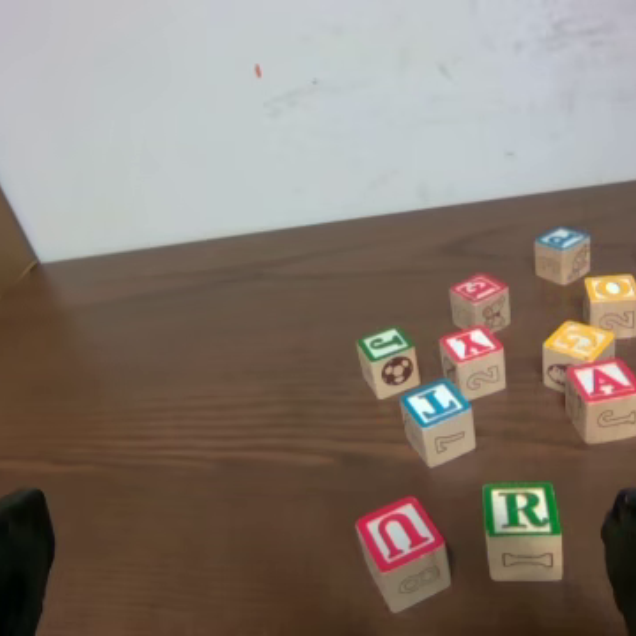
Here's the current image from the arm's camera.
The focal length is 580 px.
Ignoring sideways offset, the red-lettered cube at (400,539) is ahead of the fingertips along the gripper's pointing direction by 106 mm.
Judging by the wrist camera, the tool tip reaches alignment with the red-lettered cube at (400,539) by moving down.
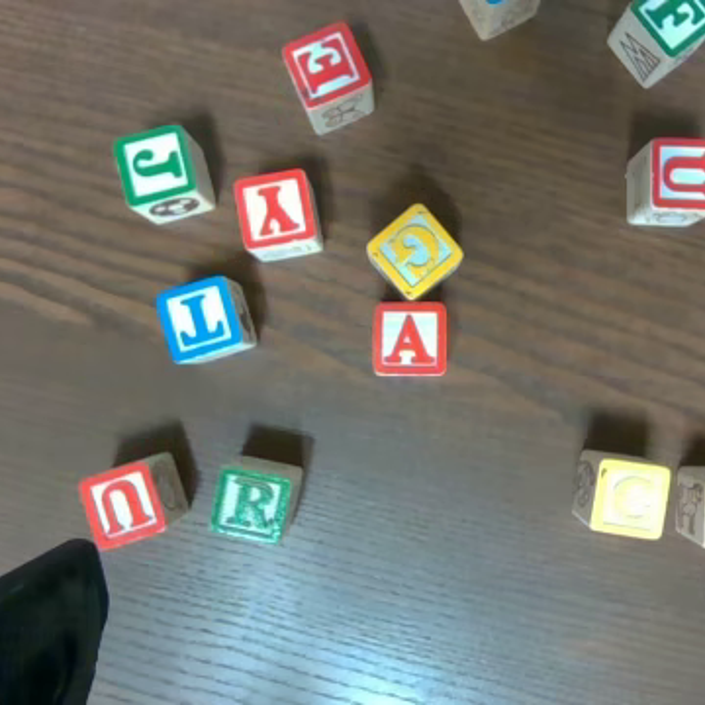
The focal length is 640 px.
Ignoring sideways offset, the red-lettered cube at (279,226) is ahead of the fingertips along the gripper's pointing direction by 188 mm.
